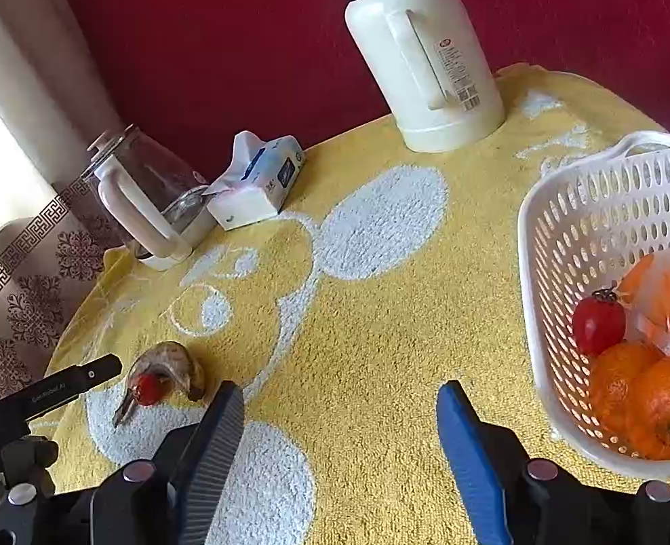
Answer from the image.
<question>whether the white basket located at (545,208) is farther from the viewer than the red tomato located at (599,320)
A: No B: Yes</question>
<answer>B</answer>
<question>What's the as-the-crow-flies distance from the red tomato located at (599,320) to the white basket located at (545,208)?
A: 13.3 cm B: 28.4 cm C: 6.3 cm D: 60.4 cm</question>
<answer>C</answer>
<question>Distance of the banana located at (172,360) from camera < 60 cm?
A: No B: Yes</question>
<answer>B</answer>
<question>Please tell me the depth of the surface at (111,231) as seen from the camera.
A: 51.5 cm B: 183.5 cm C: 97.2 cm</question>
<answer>C</answer>
